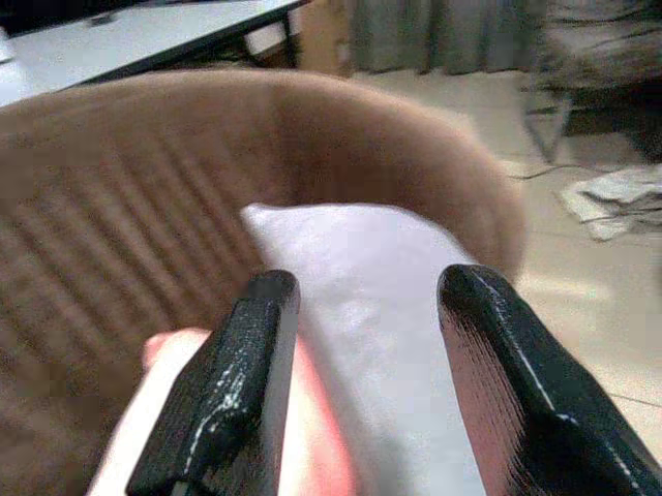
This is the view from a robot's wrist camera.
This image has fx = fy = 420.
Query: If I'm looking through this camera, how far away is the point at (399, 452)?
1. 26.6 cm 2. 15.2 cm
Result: 1.
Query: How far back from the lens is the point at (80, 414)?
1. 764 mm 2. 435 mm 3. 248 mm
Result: 2.
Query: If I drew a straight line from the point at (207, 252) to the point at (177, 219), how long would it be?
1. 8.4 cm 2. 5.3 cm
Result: 2.
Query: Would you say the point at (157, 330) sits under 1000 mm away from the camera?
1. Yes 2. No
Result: 1.
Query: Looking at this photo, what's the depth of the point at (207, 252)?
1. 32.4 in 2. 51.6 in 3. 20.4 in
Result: 3.
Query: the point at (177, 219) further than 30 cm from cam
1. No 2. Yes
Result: 2.
